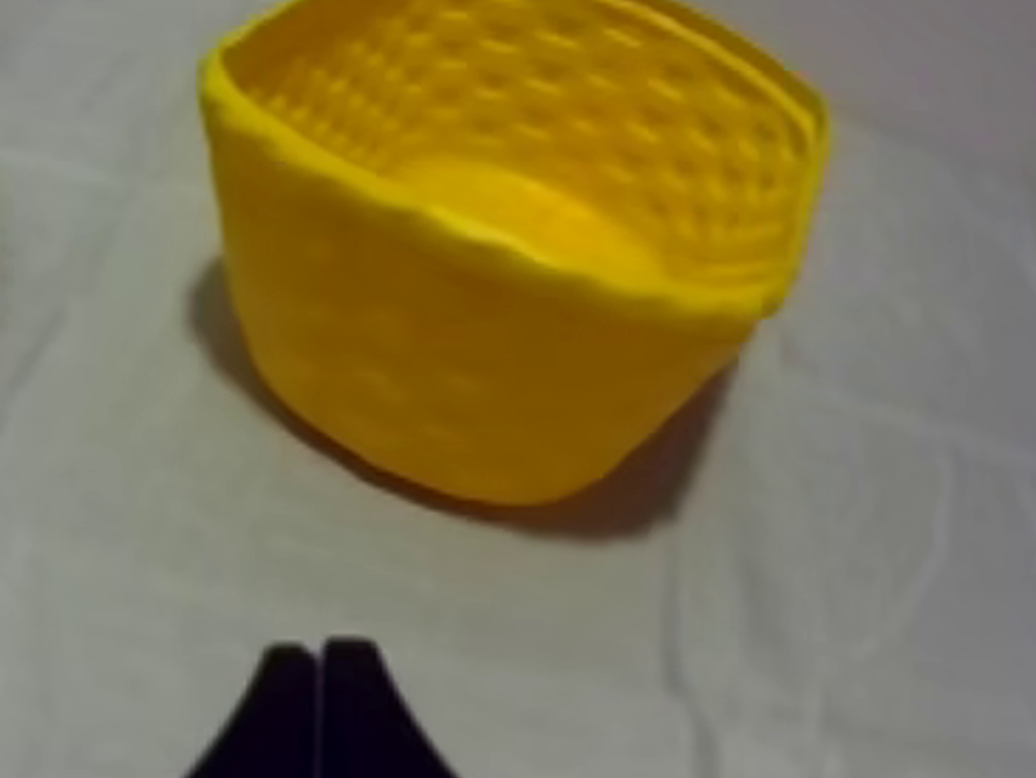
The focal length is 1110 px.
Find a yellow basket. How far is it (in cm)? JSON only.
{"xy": [519, 157], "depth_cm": 47.2}
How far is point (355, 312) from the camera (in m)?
0.301
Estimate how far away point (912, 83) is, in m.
0.604
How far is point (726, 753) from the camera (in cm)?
30.0
